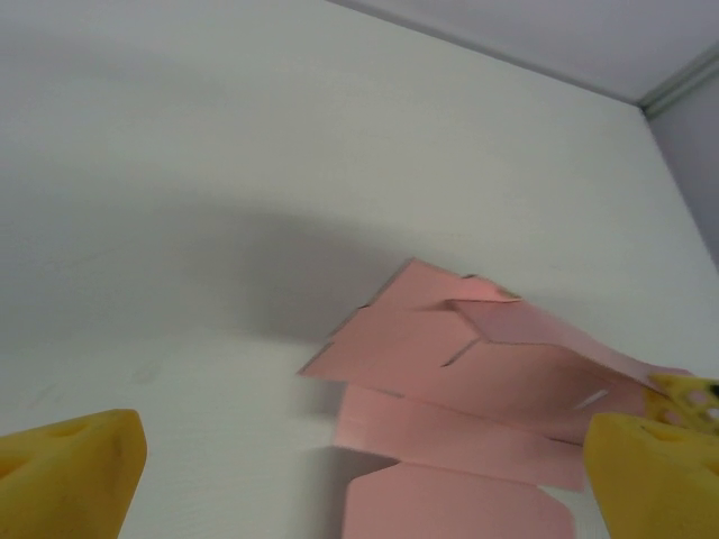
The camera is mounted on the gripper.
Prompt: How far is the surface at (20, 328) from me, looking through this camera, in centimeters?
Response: 23.4 centimeters.

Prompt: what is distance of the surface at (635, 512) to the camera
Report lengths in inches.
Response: 3.0 inches.

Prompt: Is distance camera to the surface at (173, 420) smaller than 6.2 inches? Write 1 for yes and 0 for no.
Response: 0

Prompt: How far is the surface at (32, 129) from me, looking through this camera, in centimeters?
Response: 27.7 centimeters.

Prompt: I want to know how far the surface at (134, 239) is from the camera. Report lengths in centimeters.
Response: 27.9 centimeters.

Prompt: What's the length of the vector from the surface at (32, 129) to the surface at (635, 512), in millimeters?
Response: 350 millimeters.

